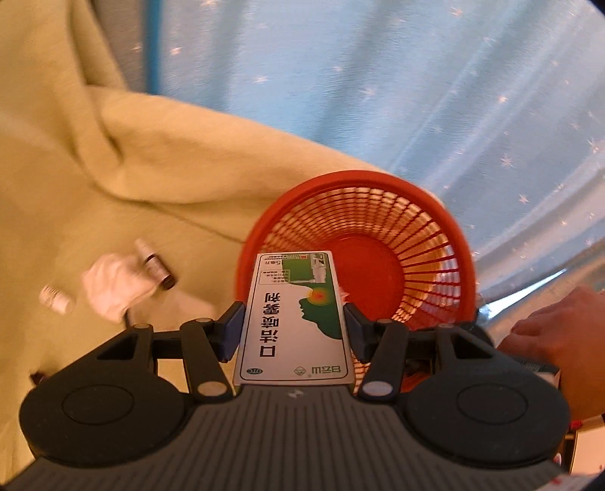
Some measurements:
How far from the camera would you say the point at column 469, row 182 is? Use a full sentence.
Measured from the camera, the point at column 469, row 182 is 44.1 cm away.
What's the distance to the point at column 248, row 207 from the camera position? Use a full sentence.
Looking through the camera, the point at column 248, row 207 is about 36.9 cm away.
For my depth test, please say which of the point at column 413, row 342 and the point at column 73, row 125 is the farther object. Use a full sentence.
When the point at column 413, row 342 and the point at column 73, row 125 are compared by camera distance, the farther is the point at column 73, row 125.
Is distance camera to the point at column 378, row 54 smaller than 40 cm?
Yes.
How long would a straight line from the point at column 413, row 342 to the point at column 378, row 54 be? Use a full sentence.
As the crow flies, the point at column 413, row 342 to the point at column 378, row 54 is 34.5 cm.
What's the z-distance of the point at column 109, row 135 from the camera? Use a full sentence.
Looking through the camera, the point at column 109, row 135 is about 27.9 cm away.
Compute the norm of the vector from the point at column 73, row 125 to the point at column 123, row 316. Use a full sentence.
A straight line from the point at column 73, row 125 to the point at column 123, row 316 would be 24.4 cm long.
